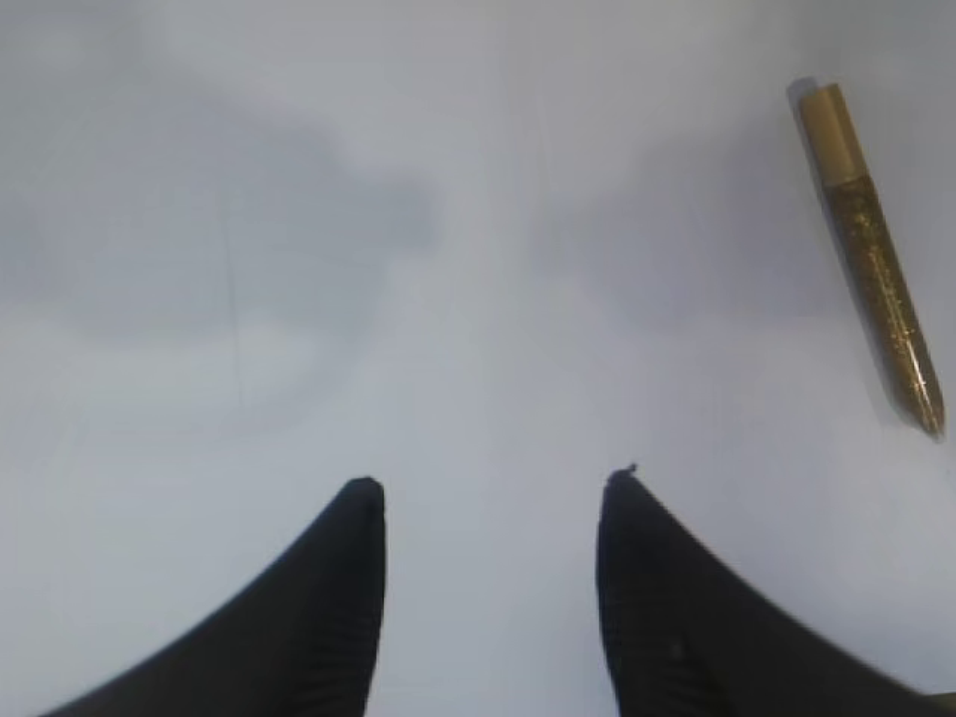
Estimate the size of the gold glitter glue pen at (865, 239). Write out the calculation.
Physical size ≈ 12.1 cm
Endpoints: (818, 92), (928, 433)
Apparent size = √((928 - 818)² + (433 - 92)²) = 358 px
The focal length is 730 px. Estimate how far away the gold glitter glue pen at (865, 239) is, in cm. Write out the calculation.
Distance = focal length × physical size / apparent size = 730 × 12.1 / 358 = 24.7 cm
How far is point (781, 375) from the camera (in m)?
0.255
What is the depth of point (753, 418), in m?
0.255
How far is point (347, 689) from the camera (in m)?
0.093
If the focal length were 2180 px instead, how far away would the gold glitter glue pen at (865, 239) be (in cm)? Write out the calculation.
Distance = focal length × physical size / apparent size = 2180 × 12.1 / 358 = 73.7 cm
